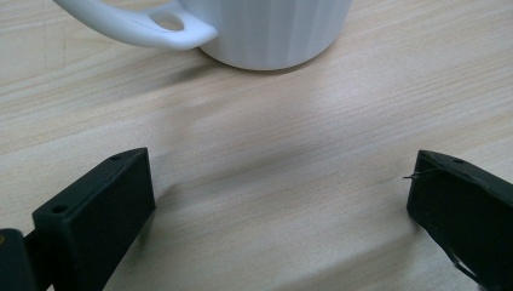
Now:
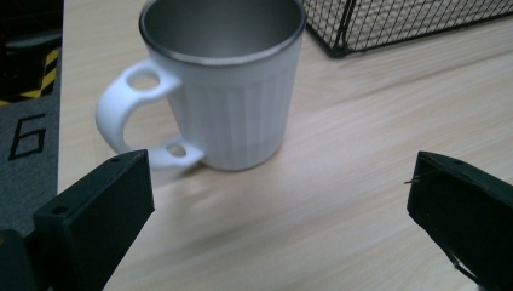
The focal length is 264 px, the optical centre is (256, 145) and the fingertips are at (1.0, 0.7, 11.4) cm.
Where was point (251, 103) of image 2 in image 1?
out of view
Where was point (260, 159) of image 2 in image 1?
[307, 56]
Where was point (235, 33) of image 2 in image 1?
out of view
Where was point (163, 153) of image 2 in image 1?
[144, 20]
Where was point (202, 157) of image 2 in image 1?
[213, 36]
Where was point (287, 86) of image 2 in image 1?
out of view
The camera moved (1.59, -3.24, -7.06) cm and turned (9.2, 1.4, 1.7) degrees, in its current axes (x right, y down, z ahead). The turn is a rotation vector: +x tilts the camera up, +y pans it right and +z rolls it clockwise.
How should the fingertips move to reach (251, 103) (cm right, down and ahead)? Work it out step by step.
Same point in image 1: out of view, so can't triangulate
Estimated depth ~ 13.8 cm
Right of the camera = (x - centre x) * depth / focal length = (251 - 256) * 13.8 / 264 = -0.3 cm
Down from the camera = (y - centre y) * depth / focal length = (103 - 145) * 13.8 / 264 = -2.2 cm
From the fingertips = (right, down, depth) - fingertips = (-0.3, -2.2, 13.8) - (1.0, 0.7, 11.4) = (-1.3, -2.9, 2.4) cm
Between the fingers? no
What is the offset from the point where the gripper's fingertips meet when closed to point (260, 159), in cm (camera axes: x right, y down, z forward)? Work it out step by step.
Same point in image 1: (307, 56)
Lens distortion: small
With the camera's turn undone = (307, 56) rotated by (-9.2, -1.4, -1.7) degrees = (297, 100)
Shift in y = 100 - 159 = -59 px
Pixels from centre = 100 - 145 = -45 px
Depth = (focal length * move down - pixels from centre * move ahead) / shift = (264 * (-3.24) - (-45) * (-7.06)) / (-59) = (-855.36 - 317.7) / (-59) = -1173.06 / (-59) = 19.9 cm
Right of the camera = (x - centre x) * depth / focal length = (260 - 256) * 19.9 / 264 = 0.3 cm
Down from the camera = (y - centre y) * depth / focal length = (159 - 145) * 19.9 / 264 = 1.1 cm
From the fingertips = (right, down, depth) - fingertips = (0.3, 1.1, 19.9) - (1.0, 0.7, 11.4) = (-0.7, 0.4, 8.5) cm
Between the fingers? no
